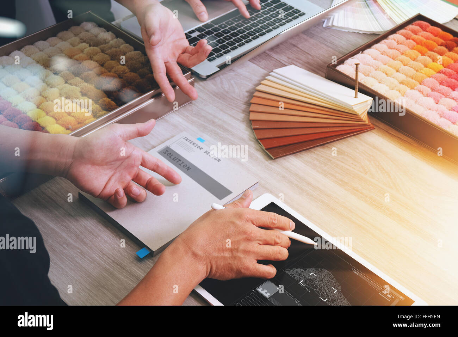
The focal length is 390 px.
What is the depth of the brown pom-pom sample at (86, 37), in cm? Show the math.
Edge pixels: (78, 34), (95, 41)
Physical span ~ 5.9 cm
Span in pixels = sqrt((95 - 78)**2 + (41 - 34)**2) = 18 px
Distance = focal length * physical span / span in pixels = 390 * 5.9 / 18 = 127.8 cm
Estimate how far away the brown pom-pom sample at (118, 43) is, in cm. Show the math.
Edge pixels: (109, 43), (125, 43)
Physical span ~ 5.0 cm
Span in pixels = 125 - 109 = 16 px
Distance = focal length * physical span / span in pixels = 390 * 5.0 / 16 = 121.9 cm
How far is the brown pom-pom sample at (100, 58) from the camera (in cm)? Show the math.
Edge pixels: (92, 59), (110, 58)
Physical span ~ 5.5 cm
Span in pixels = sqrt((110 - 92)**2 + (59 - 58)**2) = 18 px
Distance = focal length * physical span / span in pixels = 390 * 5.5 / 18 = 119.2 cm
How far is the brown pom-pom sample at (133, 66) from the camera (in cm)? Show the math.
Edge pixels: (125, 65), (142, 65)
Physical span ~ 5.1 cm
Span in pixels = 142 - 125 = 17 px
Distance = focal length * physical span / span in pixels = 390 * 5.1 / 17 = 117.0 cm
